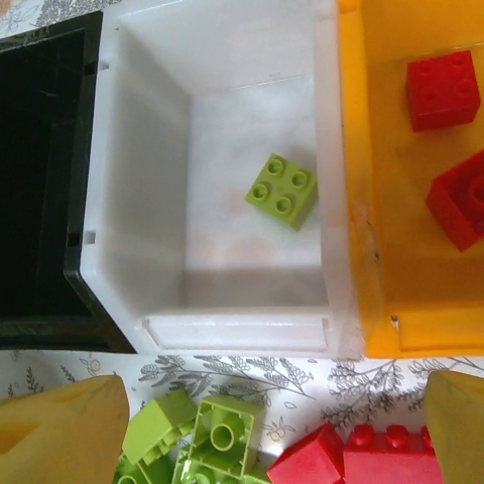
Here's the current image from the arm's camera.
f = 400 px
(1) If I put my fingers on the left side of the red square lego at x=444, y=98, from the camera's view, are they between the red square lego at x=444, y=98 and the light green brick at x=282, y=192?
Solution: yes
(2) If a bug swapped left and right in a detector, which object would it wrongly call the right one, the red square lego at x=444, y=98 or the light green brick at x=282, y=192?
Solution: the light green brick
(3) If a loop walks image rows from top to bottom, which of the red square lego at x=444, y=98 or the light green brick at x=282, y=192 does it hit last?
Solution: the light green brick
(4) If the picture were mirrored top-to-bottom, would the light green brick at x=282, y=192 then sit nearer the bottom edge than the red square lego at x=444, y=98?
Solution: no
